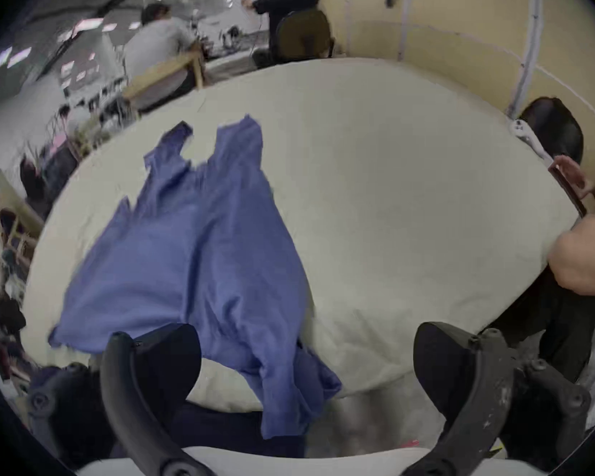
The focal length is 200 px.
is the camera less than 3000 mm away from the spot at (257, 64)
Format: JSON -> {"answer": true}
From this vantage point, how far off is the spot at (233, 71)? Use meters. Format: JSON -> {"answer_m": 1.424}
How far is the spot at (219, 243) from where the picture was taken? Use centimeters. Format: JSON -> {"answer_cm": 23.9}
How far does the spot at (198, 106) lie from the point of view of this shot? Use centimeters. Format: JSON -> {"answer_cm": 58.7}
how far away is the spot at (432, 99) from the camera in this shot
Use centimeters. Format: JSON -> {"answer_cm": 42.6}
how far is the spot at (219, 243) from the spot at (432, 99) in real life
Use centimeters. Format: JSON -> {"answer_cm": 67.7}
